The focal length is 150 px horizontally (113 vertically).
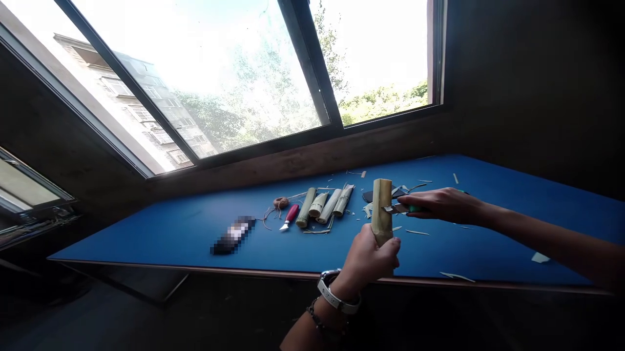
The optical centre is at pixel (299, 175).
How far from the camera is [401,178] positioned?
1.875ft

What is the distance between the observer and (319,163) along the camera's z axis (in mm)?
855

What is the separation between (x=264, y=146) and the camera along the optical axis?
85.4 cm

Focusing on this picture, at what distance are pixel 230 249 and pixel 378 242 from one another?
439 millimetres

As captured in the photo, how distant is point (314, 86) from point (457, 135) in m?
0.658

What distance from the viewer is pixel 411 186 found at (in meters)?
0.498

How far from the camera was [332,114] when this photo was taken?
0.709 metres

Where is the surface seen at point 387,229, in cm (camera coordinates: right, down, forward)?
(13.7, 11.3, 23.9)

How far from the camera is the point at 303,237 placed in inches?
16.23

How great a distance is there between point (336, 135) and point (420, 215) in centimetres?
61.0

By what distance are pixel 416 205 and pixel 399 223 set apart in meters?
0.157

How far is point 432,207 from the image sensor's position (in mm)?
243

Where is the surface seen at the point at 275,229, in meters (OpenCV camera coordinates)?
(-0.077, 0.228, 0.482)

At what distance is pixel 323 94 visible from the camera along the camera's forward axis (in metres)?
0.666

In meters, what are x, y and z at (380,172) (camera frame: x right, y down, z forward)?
(0.357, -0.018, 0.678)

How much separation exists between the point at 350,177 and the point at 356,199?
210 millimetres

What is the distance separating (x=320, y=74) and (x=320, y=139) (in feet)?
1.135

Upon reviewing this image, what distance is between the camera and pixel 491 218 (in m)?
0.220
